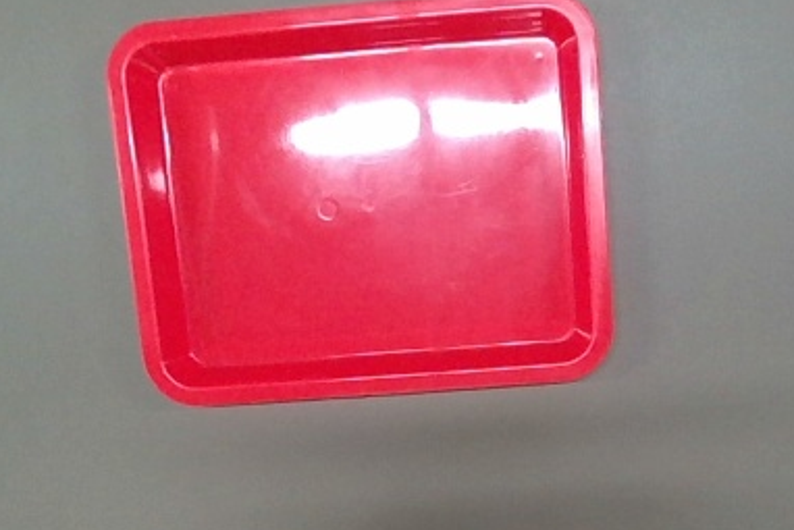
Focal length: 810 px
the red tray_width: 330 millimeters.
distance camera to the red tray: 581 millimeters.
